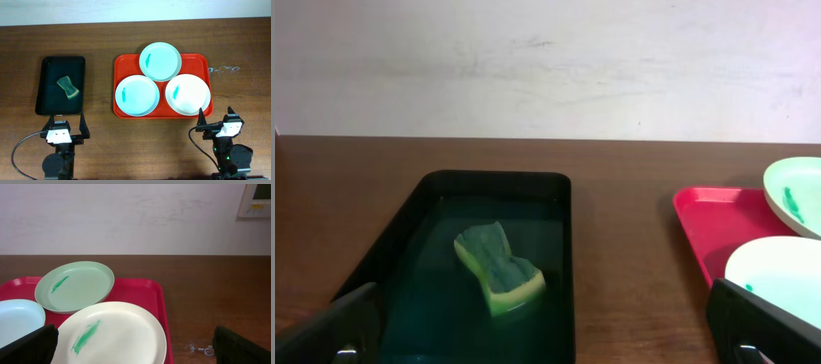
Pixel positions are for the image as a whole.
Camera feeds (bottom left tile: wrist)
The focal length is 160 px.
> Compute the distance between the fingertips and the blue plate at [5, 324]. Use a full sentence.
The gap from the gripper tips to the blue plate at [5, 324] is around 348 mm.
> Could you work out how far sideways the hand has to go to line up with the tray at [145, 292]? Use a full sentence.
With respect to the gripper tips, the lateral displacement of the tray at [145, 292] is 28 mm right.
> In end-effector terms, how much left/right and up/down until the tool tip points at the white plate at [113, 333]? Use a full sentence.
The in-plane displacement between the gripper axis and the white plate at [113, 333] amounts to 39 mm left and 155 mm down.
